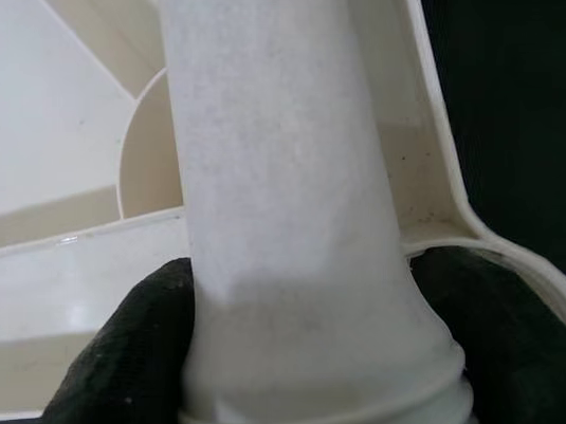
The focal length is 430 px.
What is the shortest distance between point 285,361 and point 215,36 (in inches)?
2.18

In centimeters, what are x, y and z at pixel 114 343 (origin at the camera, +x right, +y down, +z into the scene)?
(-2.6, 2.0, 6.5)

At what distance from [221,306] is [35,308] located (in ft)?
0.46

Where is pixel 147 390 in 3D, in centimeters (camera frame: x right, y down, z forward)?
(-2.0, 2.6, 6.2)

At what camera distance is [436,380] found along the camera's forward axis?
61 mm

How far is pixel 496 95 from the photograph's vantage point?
0.11m

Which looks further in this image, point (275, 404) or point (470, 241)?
point (470, 241)

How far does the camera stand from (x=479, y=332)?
2.65 inches

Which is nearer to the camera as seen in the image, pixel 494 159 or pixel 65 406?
pixel 65 406

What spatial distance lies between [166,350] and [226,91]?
0.145 ft

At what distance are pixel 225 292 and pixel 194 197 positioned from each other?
0.02m

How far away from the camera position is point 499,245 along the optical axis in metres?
0.10

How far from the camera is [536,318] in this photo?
64 mm

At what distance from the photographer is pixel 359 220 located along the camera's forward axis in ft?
0.23

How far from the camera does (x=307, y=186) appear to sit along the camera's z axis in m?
0.07

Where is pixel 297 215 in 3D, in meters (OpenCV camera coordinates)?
(0.002, 0.001, 0.068)

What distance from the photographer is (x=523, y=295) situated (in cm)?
6.8

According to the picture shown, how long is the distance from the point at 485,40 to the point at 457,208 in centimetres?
4.6

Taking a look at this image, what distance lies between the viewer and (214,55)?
0.249ft
